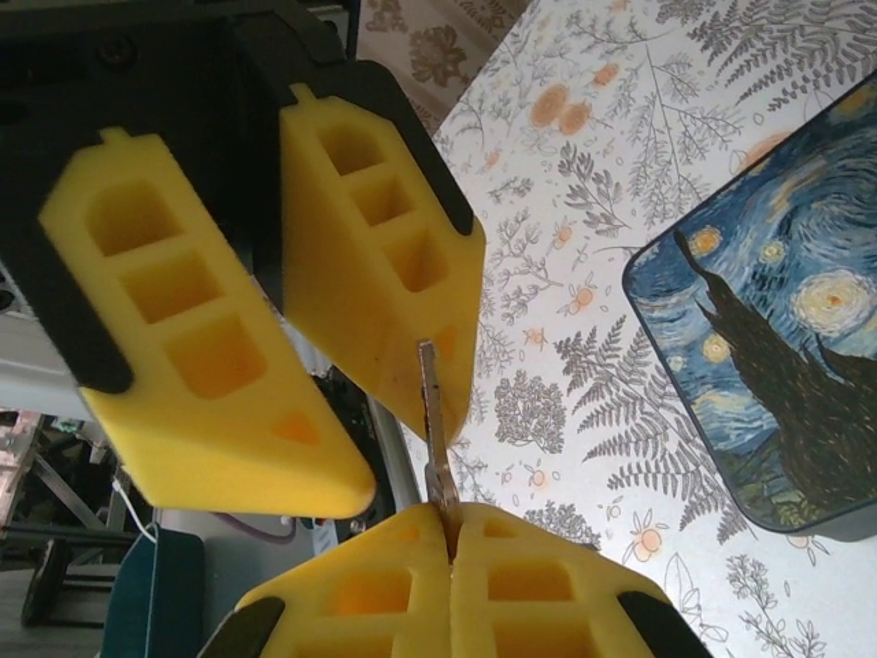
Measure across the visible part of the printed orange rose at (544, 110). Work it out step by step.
Physical size ≈ 4.0 cm
Opposite edges: (535, 126), (562, 85)
Size in pixels = √((562 − 535)² + (126 − 85)²) = 49 px
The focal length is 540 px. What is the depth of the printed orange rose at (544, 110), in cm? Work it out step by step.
Depth = focal length × physical size ÷ size in pixels = 540 × 4.0 ÷ 49 = 44.1 cm
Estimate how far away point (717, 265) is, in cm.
21.3
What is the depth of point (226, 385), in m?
0.076
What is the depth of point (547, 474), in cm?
33.4
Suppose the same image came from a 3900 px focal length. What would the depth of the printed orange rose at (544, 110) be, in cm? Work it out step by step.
Depth = focal length × physical size ÷ size in pixels = 3900 × 4.0 ÷ 49 = 318.4 cm
